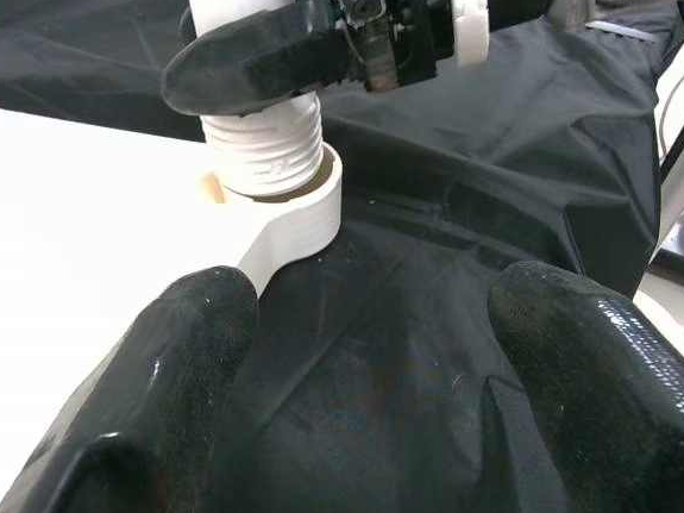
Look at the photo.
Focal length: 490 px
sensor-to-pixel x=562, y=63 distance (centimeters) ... 32.9
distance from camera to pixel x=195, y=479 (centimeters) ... 6.8
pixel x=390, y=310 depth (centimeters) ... 20.6
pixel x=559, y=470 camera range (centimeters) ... 7.7
